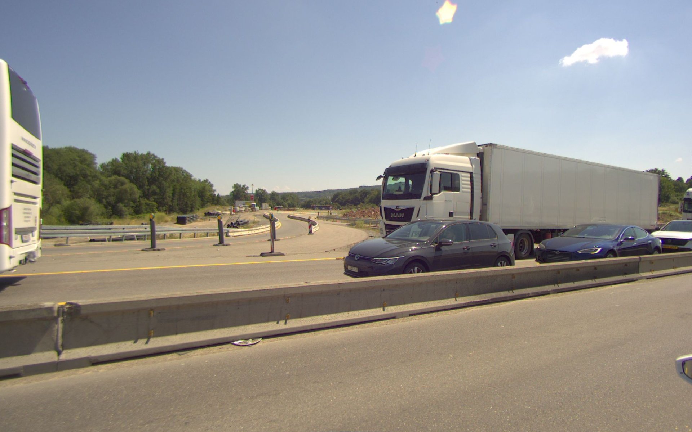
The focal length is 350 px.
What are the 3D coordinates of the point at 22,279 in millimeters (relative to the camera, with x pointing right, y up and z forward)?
(-6670, -1203, 7259)

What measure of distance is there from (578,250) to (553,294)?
155 inches

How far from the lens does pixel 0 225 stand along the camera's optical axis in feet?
19.4

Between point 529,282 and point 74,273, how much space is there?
394 inches

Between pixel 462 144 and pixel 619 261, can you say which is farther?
pixel 462 144

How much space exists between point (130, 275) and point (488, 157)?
11.2 metres

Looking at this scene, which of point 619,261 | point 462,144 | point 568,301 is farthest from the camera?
point 462,144

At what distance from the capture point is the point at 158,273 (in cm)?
827

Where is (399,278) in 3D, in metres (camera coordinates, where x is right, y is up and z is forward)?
(0.77, -0.87, 5.35)

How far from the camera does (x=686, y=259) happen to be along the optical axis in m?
11.3

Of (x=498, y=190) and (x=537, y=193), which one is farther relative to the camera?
(x=537, y=193)

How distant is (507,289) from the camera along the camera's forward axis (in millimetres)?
6566

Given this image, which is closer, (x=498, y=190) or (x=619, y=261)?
(x=619, y=261)

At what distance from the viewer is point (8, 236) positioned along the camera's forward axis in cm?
597

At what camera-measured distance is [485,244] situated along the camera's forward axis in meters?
8.00

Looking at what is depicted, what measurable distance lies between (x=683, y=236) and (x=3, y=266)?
20832mm

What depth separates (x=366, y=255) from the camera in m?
7.07

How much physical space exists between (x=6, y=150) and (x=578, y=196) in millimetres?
18132

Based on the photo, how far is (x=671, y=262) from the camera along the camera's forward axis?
10.5 meters

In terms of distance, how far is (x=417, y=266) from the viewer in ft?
22.4

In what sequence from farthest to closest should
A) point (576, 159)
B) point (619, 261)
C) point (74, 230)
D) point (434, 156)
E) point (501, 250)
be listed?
point (74, 230)
point (576, 159)
point (434, 156)
point (619, 261)
point (501, 250)

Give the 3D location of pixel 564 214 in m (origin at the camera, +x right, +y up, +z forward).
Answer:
(8.99, 0.18, 14.74)

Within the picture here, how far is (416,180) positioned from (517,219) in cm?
394
